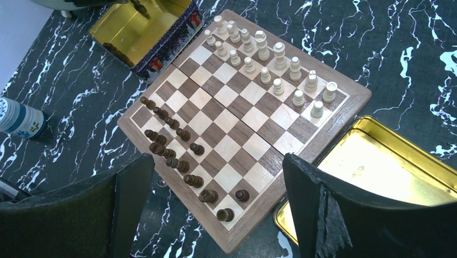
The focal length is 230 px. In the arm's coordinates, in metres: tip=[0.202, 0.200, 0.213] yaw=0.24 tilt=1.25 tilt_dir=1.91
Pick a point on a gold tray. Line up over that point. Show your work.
Gold tray: at (373, 159)
Where the gripper would land: (261, 189)
Gap right in the picture ≈ 0.145 m
Gap up in the picture ≈ 0.033 m
Picture right, in the arm's axes = (cos(yaw), sin(yaw)) = (cos(0.24), sin(0.24)) = (0.971, 0.238)
Picture up, in the arm's axes = (-sin(yaw), cos(yaw)) = (-0.238, 0.971)
Move = gap right * picture right + gap up * picture up = 0.145 * (0.971, 0.238) + 0.033 * (-0.238, 0.971) = (0.133, 0.067) m
Goal = tip + move = (0.202, 0.200) + (0.133, 0.067) = (0.335, 0.267) m
Length of the move = sqrt(0.133^2 + 0.067^2) = 0.149 m
Lined up to begin with (within 0.02 m)? 0.149 >= 0.02, so no
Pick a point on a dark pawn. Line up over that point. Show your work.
Dark pawn: at (194, 180)
Where the gripper would land: (261, 189)
Gap right in the picture ≈ -0.082 m
Gap up in the picture ≈ 0.014 m
Picture right, in the arm's axes = (cos(yaw), sin(yaw)) = (cos(0.24), sin(0.24)) = (0.971, 0.238)
Picture up, in the arm's axes = (-sin(yaw), cos(yaw)) = (-0.238, 0.971)
Move = gap right * picture right + gap up * picture up = -0.082 * (0.971, 0.238) + 0.014 * (-0.238, 0.971) = (-0.083, -0.006) m
Goal = tip + move = (0.202, 0.200) + (-0.083, -0.006) = (0.119, 0.194) m
Length of the move = sqrt((-0.083)^2 + (-0.006)^2) = 0.083 m
Lined up to begin with (within 0.02 m)? 0.083 >= 0.02, so no
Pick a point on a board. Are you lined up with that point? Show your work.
Board: at (244, 122)
Where the gripper would land: (261, 189)
Gap right in the picture ≈ -0.016 m
Gap up in the picture ≈ 0.098 m
Picture right, in the arm's axes = (cos(yaw), sin(yaw)) = (cos(0.24), sin(0.24)) = (0.971, 0.238)
Picture up, in the arm's axes = (-sin(yaw), cos(yaw)) = (-0.238, 0.971)
Move = gap right * picture right + gap up * picture up = -0.016 * (0.971, 0.238) + 0.098 * (-0.238, 0.971) = (-0.039, 0.091) m
Goal = tip + move = (0.202, 0.200) + (-0.039, 0.091) = (0.163, 0.291) m
Length of the move = sqrt((-0.039)^2 + 0.091^2) = 0.099 m
Lined up (within 0.02 m)? 0.099 >= 0.02, so no
